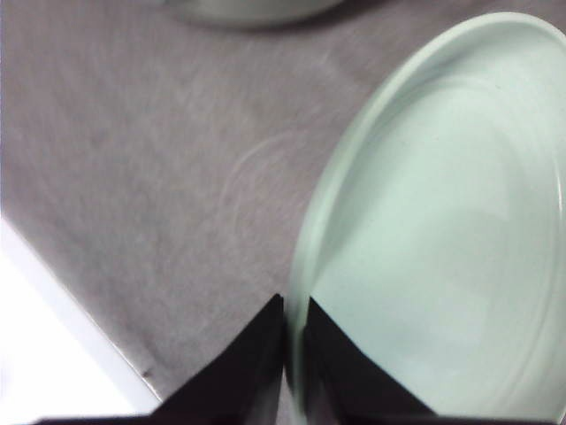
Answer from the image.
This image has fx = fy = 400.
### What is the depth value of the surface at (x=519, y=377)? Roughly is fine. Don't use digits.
seventeen centimetres

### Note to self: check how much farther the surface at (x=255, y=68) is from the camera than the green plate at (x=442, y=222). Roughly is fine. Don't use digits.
thirteen centimetres

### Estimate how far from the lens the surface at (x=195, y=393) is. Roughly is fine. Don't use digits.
seven centimetres

